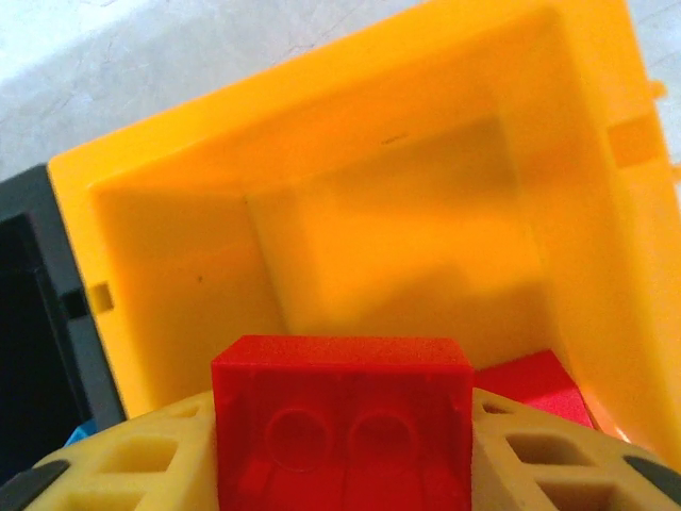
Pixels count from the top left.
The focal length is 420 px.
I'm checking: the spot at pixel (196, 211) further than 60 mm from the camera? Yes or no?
Yes
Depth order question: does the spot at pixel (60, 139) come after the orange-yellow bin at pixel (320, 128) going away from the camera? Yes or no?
Yes
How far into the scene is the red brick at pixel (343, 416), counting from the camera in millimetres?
70
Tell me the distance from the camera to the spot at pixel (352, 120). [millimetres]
106
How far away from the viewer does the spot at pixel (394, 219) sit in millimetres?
153
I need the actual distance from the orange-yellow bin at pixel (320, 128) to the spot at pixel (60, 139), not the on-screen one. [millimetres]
153
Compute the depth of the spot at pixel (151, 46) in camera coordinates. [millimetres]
173
